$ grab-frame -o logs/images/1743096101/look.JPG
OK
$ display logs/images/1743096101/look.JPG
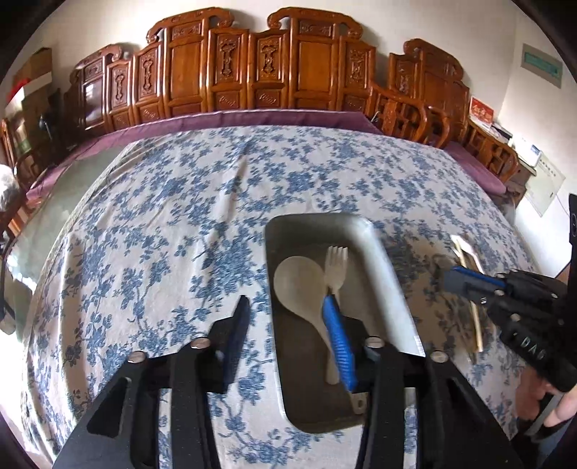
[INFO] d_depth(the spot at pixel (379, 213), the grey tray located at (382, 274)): 121 mm
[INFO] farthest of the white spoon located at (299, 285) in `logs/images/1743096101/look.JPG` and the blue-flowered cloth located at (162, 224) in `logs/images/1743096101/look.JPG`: The blue-flowered cloth
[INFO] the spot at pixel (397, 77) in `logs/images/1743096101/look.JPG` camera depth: 908 mm
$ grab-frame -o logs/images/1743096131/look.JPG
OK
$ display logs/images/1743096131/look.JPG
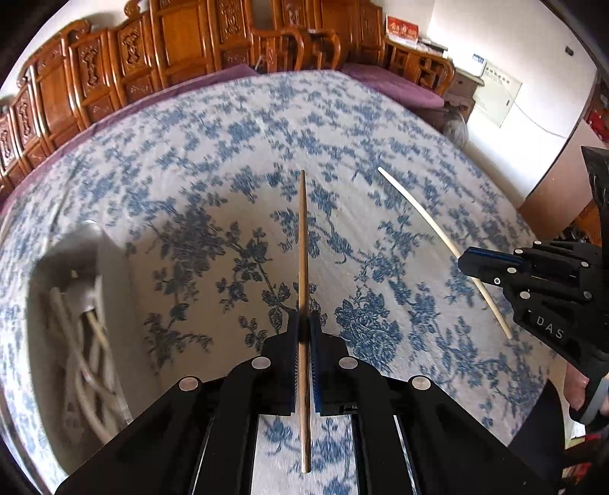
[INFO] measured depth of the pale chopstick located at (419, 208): 231 mm
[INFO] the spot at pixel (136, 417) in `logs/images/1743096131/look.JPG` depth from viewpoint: 82 mm
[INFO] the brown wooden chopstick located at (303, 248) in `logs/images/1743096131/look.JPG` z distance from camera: 166 mm
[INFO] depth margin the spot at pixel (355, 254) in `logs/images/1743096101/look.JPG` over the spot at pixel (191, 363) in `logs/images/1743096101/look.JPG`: 200 mm
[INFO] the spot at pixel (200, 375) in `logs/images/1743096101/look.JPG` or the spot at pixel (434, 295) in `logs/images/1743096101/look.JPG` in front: The spot at pixel (200, 375) in `logs/images/1743096101/look.JPG`
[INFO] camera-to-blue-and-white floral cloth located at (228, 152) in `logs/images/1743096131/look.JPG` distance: 265 mm
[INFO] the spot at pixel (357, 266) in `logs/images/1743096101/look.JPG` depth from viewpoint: 257 mm
